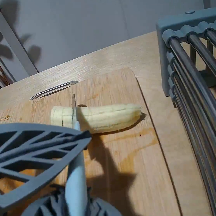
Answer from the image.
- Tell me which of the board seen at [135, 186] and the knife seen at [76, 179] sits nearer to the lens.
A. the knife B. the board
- A. the knife
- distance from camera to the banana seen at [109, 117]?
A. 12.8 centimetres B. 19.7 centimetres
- B. 19.7 centimetres
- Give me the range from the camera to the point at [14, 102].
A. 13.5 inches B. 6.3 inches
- A. 13.5 inches
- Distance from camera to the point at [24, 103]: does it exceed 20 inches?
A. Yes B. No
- B. No
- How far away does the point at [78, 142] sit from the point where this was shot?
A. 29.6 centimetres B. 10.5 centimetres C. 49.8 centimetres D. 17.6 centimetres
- B. 10.5 centimetres
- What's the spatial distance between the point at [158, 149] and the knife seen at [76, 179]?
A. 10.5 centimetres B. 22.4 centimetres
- A. 10.5 centimetres
